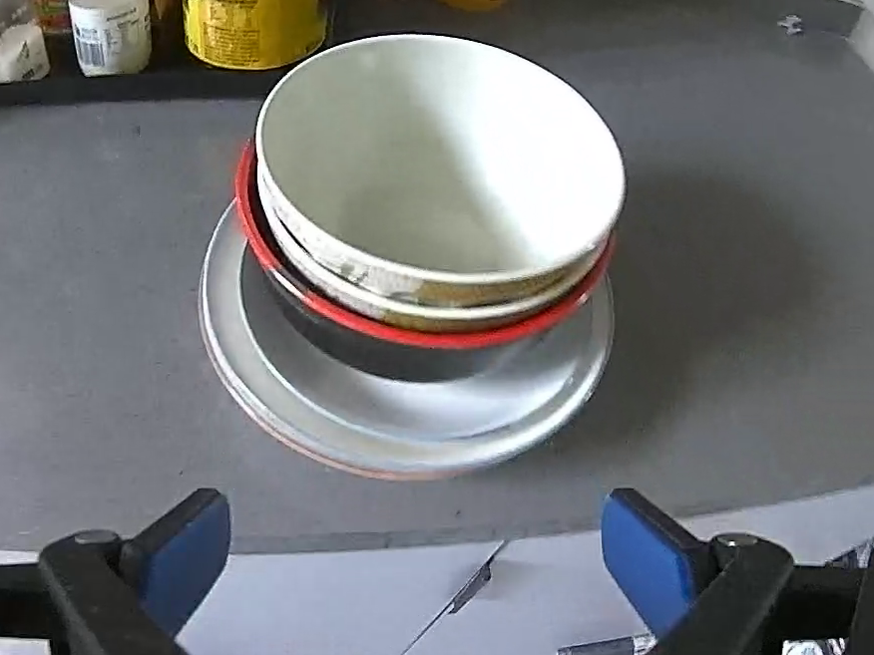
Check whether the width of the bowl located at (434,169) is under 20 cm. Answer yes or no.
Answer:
Yes.
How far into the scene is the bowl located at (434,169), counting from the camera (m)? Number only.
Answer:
0.365
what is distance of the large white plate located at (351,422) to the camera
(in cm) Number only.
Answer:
31.6
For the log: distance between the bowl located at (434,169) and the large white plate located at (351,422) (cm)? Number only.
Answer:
13.4
